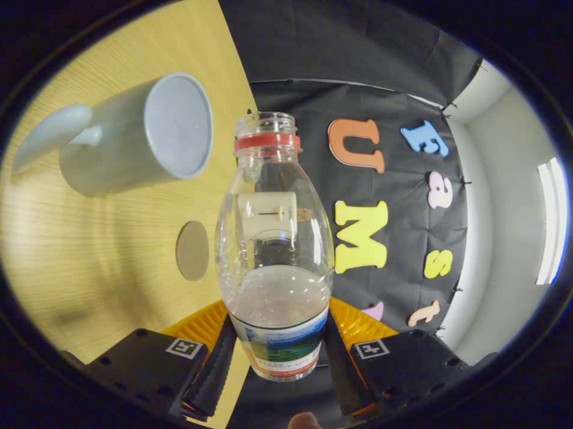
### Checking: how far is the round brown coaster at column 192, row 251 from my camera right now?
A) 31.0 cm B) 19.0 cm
A

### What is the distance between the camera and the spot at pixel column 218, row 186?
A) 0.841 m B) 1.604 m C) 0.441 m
C

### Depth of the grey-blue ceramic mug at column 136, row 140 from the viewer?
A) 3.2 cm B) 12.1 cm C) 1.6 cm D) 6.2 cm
D

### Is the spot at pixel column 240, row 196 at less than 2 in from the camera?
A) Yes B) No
B

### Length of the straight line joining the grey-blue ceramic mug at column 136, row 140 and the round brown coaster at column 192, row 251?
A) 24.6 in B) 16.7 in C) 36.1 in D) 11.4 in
D

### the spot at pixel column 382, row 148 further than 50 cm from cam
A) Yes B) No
A

